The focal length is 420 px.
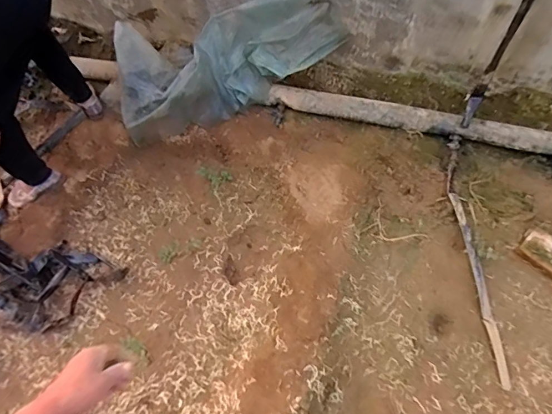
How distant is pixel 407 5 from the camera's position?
1.557 m

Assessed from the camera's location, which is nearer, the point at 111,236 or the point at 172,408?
the point at 172,408

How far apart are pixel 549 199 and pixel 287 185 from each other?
0.990m

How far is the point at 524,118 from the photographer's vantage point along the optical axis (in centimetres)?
171.1

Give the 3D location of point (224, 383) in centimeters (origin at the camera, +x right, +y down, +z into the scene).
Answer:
(-17.3, 59.1, 138.2)

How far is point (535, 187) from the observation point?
1638 mm

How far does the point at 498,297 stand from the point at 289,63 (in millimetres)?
1167

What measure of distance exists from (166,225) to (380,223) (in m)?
0.852

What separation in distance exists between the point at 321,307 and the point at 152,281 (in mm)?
650

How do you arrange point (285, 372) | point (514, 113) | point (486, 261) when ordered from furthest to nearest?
1. point (514, 113)
2. point (486, 261)
3. point (285, 372)

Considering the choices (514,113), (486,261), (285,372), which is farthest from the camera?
(514,113)

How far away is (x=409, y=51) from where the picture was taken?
1718 millimetres

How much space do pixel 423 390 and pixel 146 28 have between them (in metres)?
1.954

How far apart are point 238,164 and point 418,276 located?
0.843 meters

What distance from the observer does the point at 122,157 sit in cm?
183.4

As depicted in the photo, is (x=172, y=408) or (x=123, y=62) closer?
(x=172, y=408)

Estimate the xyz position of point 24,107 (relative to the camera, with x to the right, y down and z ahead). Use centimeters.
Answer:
(-121.9, -47.8, 201.4)

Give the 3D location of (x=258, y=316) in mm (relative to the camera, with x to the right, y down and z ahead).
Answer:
(-62, 386, 1472)

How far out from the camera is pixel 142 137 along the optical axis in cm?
182.5

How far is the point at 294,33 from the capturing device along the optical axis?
169.9cm

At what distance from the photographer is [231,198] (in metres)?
1.725

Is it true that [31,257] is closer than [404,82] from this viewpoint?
Yes

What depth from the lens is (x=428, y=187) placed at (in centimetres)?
168.8
